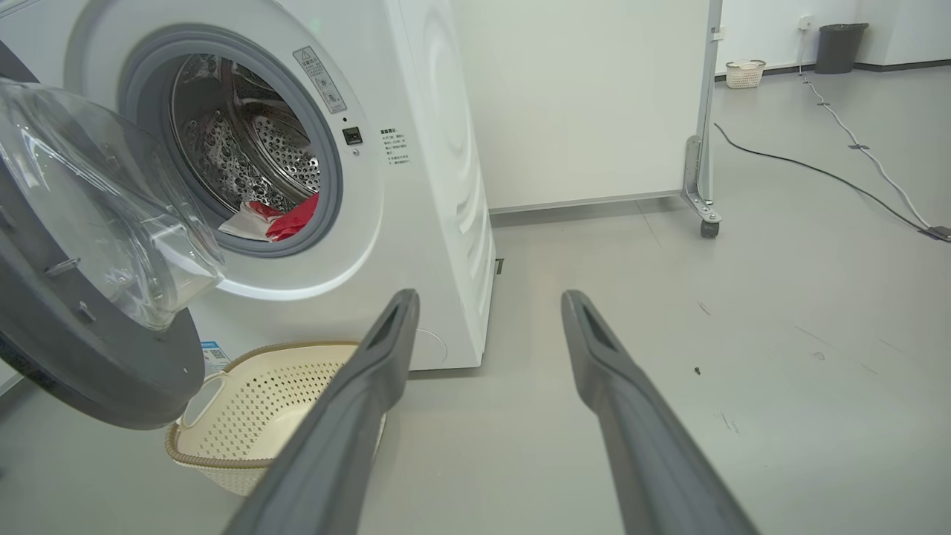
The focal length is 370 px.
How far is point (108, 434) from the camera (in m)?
0.77
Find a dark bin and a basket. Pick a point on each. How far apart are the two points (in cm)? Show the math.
Dark bin: at (840, 36), depth ≈ 208.2 cm
Basket: at (744, 71), depth ≈ 223.1 cm
Offset across the image ≈ 56.4 cm
Depth offset = 223.1 − 208.2 = 14.9 cm
Distance = √(offset across the image² + depth offset²) = √(56.4² + 14.9²) = 58.3 cm
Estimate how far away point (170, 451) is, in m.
0.49
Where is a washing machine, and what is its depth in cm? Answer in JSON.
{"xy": [295, 95], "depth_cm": 46.4}
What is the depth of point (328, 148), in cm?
50.2
